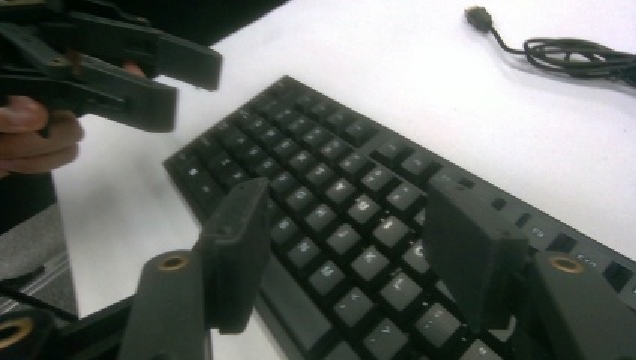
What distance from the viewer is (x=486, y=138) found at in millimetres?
210

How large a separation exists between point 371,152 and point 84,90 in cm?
14.8

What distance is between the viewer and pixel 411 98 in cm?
25.3

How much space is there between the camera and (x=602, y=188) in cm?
17.0

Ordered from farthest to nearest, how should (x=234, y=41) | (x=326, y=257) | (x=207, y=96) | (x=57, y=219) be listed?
(x=57, y=219)
(x=234, y=41)
(x=207, y=96)
(x=326, y=257)

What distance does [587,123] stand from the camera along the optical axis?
0.198 m

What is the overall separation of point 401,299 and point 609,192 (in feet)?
0.416

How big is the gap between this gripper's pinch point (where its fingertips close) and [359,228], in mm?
61

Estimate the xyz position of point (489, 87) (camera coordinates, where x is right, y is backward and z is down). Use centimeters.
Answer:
(12.7, -23.9, -6.8)

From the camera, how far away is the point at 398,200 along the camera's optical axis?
0.558ft

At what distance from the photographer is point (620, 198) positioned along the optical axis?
164 millimetres

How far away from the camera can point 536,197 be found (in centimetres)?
17.6

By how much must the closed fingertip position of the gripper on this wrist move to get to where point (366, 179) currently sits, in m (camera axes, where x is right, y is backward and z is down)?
(0.019, -0.071, -0.007)

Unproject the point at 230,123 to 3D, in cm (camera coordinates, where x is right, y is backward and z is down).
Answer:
(-6.8, -25.5, -4.4)

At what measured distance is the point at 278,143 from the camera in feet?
0.742

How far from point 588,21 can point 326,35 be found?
9.01 inches

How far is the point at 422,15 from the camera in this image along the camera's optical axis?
32.9 centimetres

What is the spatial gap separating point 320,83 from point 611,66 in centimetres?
20.6

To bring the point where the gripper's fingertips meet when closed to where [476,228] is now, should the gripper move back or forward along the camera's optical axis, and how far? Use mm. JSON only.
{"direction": "back", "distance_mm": 38}

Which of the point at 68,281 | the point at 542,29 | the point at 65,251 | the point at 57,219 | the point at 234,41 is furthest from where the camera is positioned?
the point at 57,219

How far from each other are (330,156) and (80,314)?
0.602 ft

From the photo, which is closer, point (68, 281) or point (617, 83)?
point (617, 83)

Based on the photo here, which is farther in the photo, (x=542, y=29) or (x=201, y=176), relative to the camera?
(x=542, y=29)

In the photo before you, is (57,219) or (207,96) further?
(57,219)

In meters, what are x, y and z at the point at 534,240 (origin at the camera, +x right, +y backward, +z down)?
(0.093, -0.139, 0.026)

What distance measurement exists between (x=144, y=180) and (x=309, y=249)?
0.175m

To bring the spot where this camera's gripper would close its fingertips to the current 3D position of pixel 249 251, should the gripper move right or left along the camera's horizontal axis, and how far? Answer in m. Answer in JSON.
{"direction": "left", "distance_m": 0.025}
